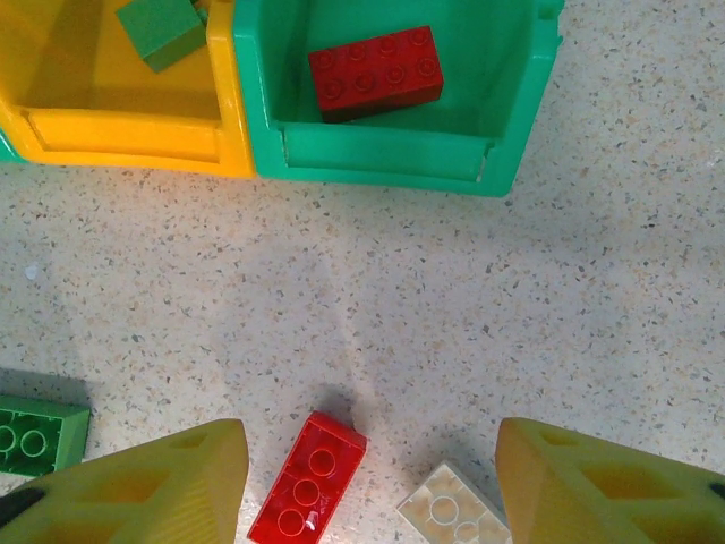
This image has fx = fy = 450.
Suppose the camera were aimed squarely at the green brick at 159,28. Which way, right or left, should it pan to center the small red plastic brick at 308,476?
Right
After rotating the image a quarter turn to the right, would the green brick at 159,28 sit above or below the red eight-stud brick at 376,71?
Above
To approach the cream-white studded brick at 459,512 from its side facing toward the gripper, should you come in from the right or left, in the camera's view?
Left
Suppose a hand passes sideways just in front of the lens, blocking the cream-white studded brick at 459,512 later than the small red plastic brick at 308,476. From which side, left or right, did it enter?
Left
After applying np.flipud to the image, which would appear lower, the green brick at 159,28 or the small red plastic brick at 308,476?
The green brick
